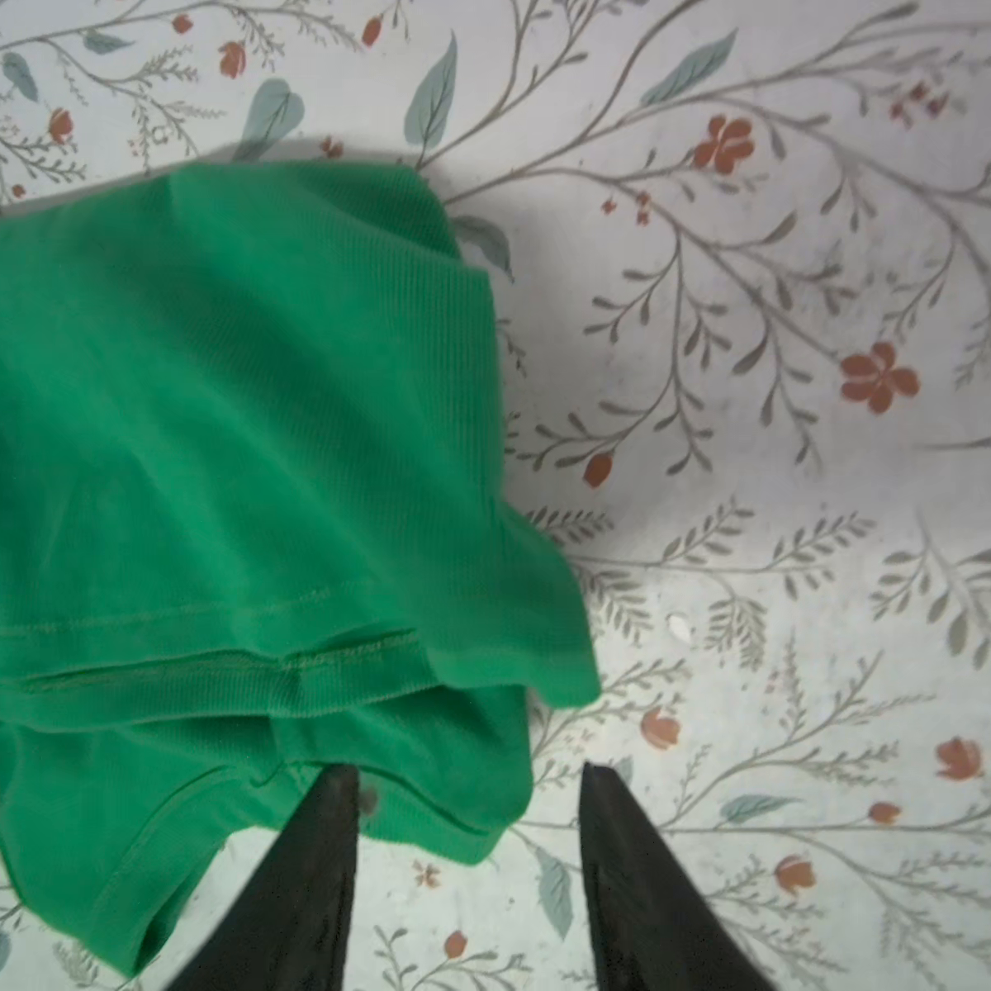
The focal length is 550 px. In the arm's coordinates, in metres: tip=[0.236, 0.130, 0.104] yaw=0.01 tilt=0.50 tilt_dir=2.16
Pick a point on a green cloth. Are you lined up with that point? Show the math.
Green cloth: at (114, 555)
Spot straight below the gripper: (518, 685)
Offset right in the image ~ -0.137 m
Offset up in the image ~ 0.023 m
Image right, in the arm's axes = (cos(yaw), sin(yaw)) = (cos(0.01), sin(0.01)) = (1.000, 0.010)
Image up, in the arm's axes = (-sin(yaw), cos(yaw)) = (-0.010, 1.000)
Move = offset right * image right + offset up * image up = -0.137 * (1.000, 0.010) + 0.023 * (-0.010, 1.000) = (-0.137, 0.022) m
New position = tip + move = (0.236, 0.130) + (-0.137, 0.022) = (0.099, 0.152) m
Length of the move = sqrt((-0.137)**2 + 0.022**2) = 0.139 m
Lined up (within 0.02 m)? 0.139 >= 0.02, so no
